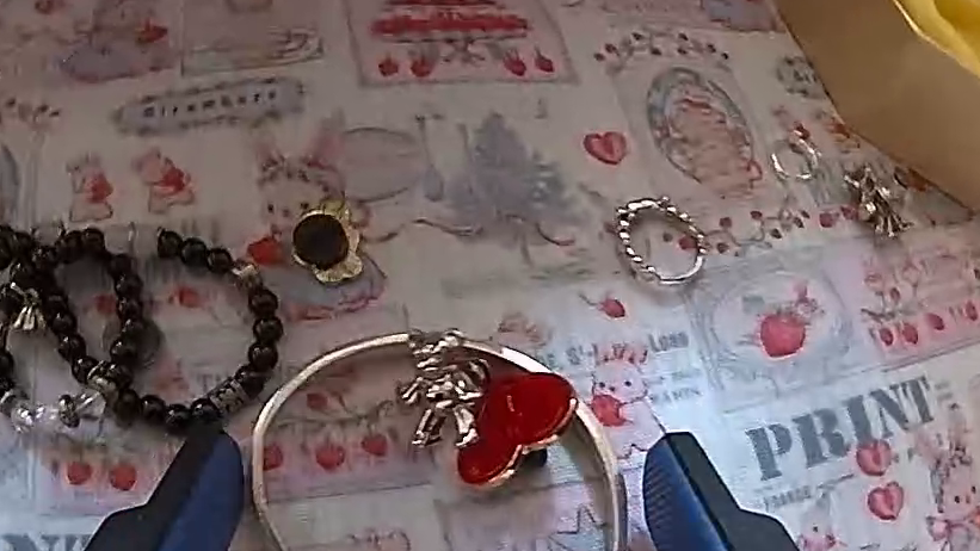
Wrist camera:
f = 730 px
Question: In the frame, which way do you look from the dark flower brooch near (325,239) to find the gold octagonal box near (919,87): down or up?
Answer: up

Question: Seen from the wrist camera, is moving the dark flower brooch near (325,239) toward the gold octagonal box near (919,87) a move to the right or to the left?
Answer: right

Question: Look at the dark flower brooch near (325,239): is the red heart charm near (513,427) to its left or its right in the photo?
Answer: right

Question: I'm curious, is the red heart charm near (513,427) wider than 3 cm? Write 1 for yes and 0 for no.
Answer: 0

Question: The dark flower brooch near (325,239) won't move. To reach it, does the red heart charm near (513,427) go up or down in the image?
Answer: up

